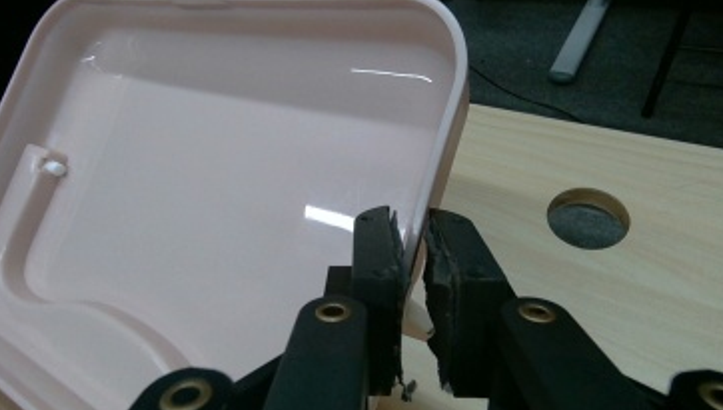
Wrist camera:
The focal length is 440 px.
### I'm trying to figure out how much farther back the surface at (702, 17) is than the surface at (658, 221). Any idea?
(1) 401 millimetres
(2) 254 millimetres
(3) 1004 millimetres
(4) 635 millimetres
3

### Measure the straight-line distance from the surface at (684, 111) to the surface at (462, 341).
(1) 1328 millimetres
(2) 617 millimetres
1

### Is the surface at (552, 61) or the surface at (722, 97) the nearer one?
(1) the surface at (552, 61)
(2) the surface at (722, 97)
2

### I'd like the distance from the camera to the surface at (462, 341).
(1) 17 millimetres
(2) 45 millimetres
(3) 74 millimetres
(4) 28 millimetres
3

